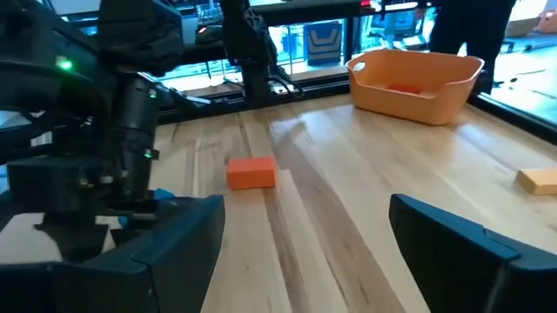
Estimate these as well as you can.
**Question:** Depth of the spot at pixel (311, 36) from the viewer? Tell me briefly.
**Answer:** Seen from the camera, the spot at pixel (311, 36) lies at a depth of 333.5 cm.

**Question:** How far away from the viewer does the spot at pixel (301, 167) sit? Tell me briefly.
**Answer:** The camera is separated from the spot at pixel (301, 167) by 39.6 cm.

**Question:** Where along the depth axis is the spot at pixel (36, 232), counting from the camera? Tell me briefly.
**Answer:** The camera sees the spot at pixel (36, 232) at a depth of 32.9 cm.

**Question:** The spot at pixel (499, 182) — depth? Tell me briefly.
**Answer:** Relative to the camera, the spot at pixel (499, 182) sits at a depth of 33.8 cm.

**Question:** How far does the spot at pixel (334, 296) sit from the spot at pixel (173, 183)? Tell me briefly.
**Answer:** distance from the spot at pixel (173, 183) to the spot at pixel (334, 296) is roughly 25.6 cm

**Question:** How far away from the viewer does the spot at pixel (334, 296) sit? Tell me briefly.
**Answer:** The estimated depth of the spot at pixel (334, 296) from the camera is 23.9 cm.

